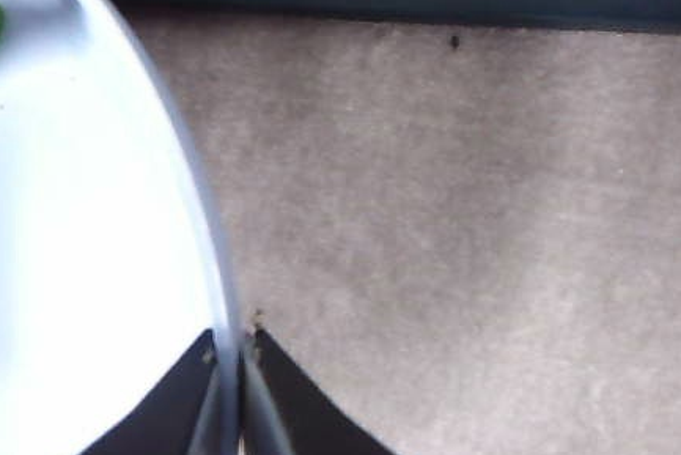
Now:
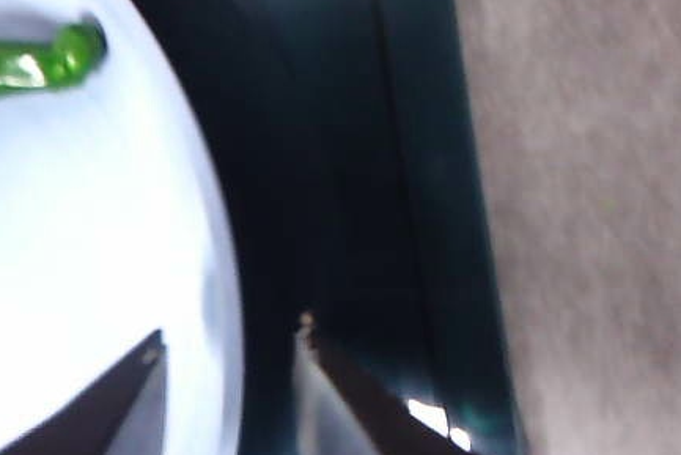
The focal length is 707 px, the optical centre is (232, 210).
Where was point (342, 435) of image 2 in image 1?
on the gripper
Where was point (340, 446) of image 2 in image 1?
on the gripper
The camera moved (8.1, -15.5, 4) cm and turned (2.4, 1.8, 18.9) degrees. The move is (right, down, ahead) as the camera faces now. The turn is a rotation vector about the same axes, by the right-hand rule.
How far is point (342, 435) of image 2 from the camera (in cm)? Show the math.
In image 1: it moves with the camera, so can't triangulate
Depth: about 9.9 cm
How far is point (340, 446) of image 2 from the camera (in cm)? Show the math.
In image 1: it moves with the camera, so can't triangulate
Depth: about 10.0 cm
